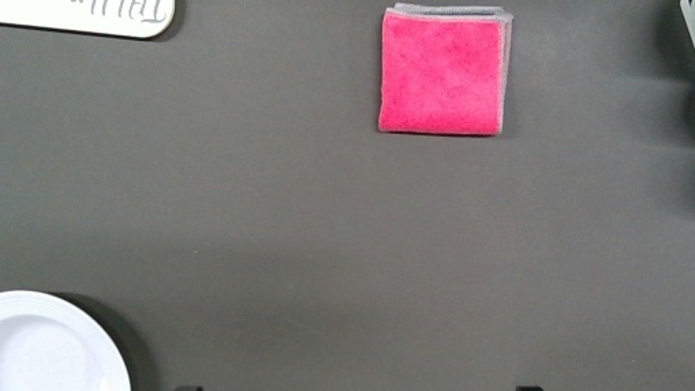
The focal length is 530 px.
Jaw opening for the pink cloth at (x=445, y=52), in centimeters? 11.8 centimeters
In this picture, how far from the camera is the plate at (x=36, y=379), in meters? 0.615 meters
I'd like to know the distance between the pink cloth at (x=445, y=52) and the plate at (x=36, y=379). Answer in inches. 23.4 inches
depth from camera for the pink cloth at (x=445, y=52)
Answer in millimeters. 504 millimeters
